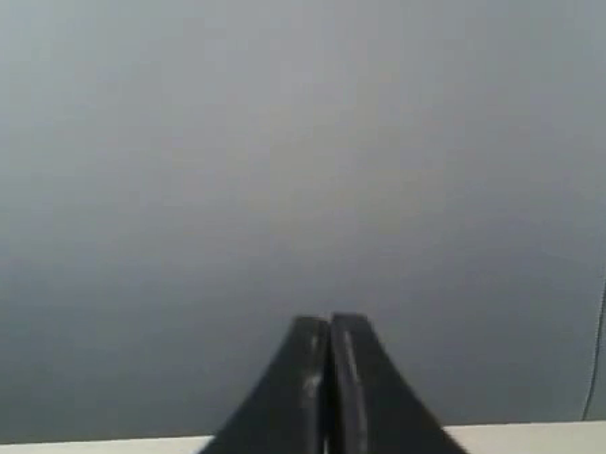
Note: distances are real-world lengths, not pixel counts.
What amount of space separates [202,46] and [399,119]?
0.272 meters

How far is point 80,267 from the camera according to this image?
0.951 meters

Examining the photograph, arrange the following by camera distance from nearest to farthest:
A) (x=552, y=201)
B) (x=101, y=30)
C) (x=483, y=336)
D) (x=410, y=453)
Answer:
1. (x=410, y=453)
2. (x=101, y=30)
3. (x=552, y=201)
4. (x=483, y=336)

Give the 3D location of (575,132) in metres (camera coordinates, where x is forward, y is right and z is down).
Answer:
(0.883, 0.367, -0.128)

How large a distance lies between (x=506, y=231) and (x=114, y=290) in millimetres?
557

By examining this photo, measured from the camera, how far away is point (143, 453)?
2.451 feet

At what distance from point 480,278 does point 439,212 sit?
0.393 ft

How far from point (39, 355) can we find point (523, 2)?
82.3 centimetres

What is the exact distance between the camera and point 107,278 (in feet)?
3.141

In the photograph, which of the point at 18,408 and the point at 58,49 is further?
the point at 18,408

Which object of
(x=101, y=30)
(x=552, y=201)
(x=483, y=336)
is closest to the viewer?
(x=101, y=30)

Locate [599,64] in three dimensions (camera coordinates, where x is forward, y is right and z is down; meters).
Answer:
(0.852, 0.388, -0.212)

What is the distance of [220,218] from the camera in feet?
3.036

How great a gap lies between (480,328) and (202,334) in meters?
0.405

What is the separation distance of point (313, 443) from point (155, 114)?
0.836 meters

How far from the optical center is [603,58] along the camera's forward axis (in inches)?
33.40

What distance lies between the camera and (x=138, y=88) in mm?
863

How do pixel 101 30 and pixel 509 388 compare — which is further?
pixel 509 388

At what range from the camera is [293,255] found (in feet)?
3.097

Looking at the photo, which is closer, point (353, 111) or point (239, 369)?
point (353, 111)

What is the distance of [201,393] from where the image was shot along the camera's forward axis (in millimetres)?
1017

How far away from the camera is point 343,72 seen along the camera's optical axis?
85.7 cm

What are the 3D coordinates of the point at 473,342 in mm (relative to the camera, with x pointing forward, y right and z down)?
(992, 253, 170)
